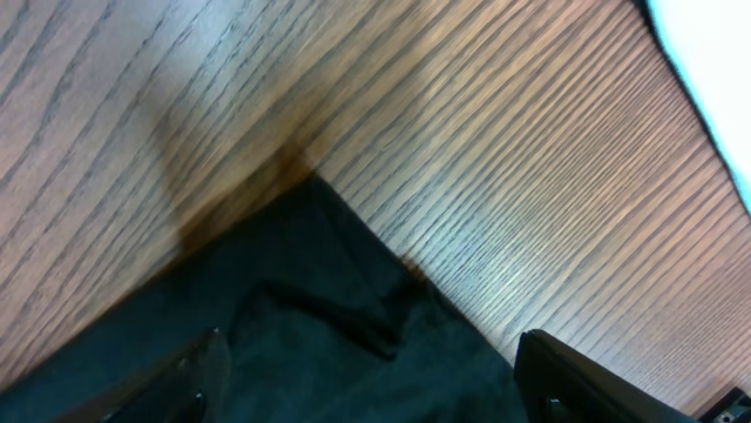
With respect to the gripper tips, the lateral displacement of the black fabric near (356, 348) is 0.008 m left.
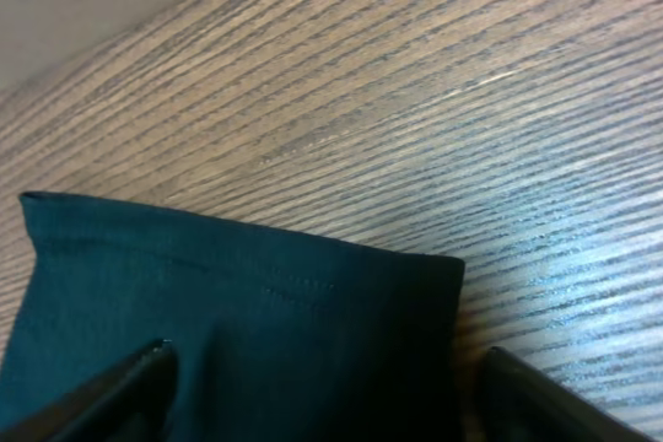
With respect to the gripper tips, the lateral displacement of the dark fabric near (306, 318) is 0.006 m left.
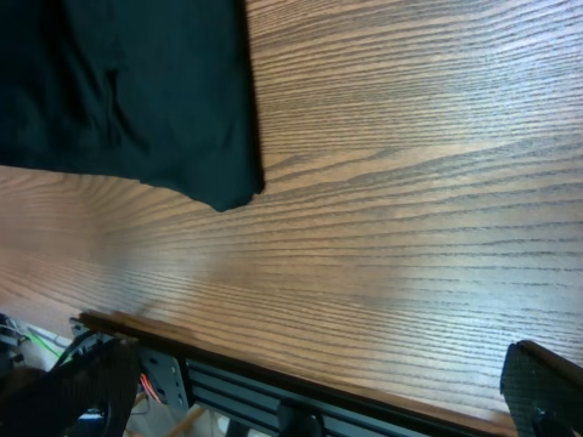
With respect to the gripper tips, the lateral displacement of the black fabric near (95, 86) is 0.226 m left.
